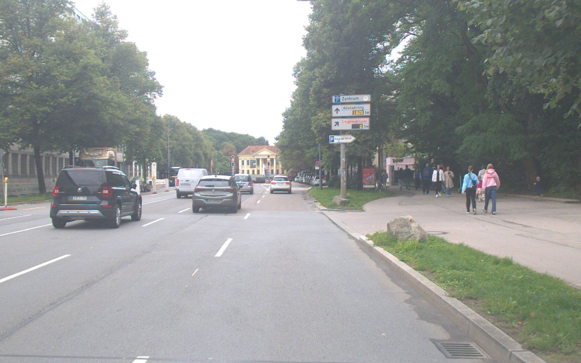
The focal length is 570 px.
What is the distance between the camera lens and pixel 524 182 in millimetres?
30829

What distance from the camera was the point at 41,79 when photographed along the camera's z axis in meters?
41.0

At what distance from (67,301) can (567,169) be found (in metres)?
24.9

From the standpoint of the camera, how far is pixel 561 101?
512cm

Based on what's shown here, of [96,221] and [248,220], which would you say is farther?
[248,220]

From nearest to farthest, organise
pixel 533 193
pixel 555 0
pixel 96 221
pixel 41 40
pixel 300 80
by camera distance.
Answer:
pixel 555 0 → pixel 96 221 → pixel 533 193 → pixel 41 40 → pixel 300 80

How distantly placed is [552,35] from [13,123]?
40705mm

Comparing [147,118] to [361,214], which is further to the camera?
[147,118]

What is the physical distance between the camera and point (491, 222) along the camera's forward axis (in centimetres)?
1759

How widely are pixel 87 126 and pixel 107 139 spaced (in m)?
5.45

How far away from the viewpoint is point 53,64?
39700 millimetres

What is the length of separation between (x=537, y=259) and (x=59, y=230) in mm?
12175

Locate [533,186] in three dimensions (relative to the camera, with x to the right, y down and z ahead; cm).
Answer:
(1305, 27, 3071)

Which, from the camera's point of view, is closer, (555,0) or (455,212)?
(555,0)

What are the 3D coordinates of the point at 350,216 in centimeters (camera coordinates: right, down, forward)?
(225, 125, 2161)

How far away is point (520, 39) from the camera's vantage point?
5.08 metres

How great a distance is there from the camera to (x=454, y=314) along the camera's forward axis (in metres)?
6.15

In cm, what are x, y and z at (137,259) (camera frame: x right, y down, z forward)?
(-279, 135, 1041)

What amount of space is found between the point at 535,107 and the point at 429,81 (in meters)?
5.35

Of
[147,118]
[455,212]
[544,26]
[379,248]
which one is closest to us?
[544,26]

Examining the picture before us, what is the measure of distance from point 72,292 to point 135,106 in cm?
5122

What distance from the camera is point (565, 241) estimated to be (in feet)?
38.6

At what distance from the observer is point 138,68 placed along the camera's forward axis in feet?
190
